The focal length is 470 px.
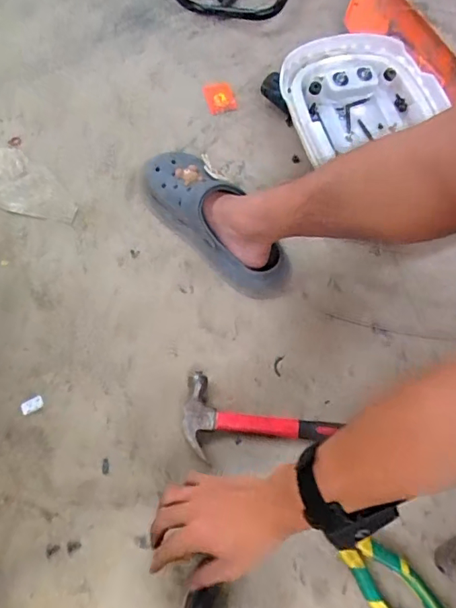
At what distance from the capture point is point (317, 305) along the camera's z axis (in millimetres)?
665

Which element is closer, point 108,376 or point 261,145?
point 108,376

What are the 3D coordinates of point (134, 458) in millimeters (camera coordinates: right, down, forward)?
(-110, 180, 580)

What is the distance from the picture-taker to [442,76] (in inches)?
31.04

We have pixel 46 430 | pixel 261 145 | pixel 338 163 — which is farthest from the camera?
pixel 261 145

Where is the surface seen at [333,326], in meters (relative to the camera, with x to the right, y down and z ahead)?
(0.148, 0.030, 0.652)

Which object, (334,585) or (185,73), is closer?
(334,585)

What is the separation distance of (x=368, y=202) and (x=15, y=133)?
61.5cm

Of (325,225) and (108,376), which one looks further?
(108,376)

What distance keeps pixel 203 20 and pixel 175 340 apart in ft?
2.165

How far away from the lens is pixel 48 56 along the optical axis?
2.670ft

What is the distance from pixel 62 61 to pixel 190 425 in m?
0.681

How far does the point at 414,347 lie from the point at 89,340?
1.429 ft

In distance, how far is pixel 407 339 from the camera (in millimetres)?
636

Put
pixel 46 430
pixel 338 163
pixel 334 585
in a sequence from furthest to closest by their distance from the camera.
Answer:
1. pixel 46 430
2. pixel 334 585
3. pixel 338 163

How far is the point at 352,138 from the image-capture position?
726mm

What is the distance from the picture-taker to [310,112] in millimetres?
736

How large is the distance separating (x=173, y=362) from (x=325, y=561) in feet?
0.931

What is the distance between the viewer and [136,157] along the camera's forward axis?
2.455 feet

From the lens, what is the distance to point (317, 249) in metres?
0.679

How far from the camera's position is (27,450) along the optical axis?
22.97 inches

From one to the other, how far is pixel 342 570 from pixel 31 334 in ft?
1.536

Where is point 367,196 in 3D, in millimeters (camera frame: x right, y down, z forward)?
(134, -104, 437)
